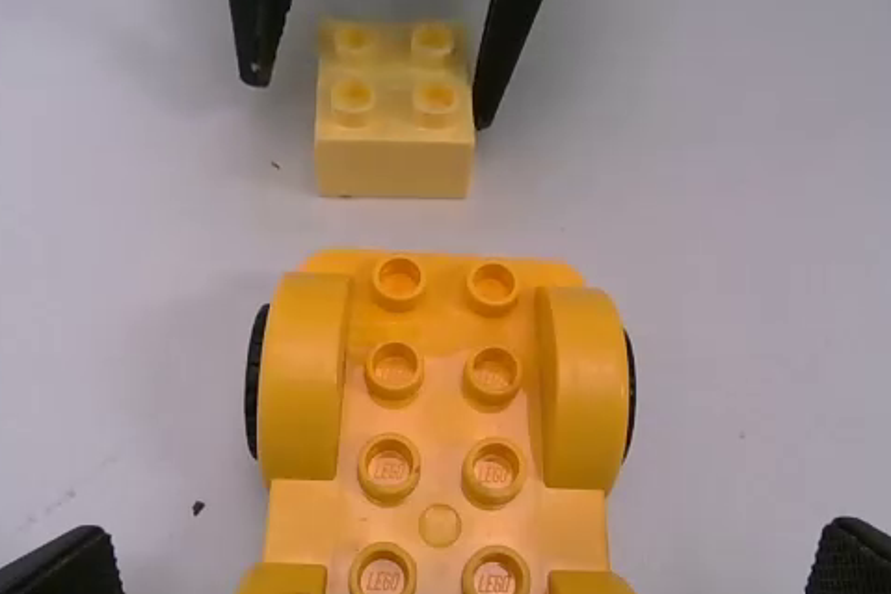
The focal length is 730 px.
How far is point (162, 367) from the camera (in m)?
0.14
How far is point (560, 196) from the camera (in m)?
0.17
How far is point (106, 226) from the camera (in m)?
0.15
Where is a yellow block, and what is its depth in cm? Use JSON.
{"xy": [397, 135], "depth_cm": 14.5}
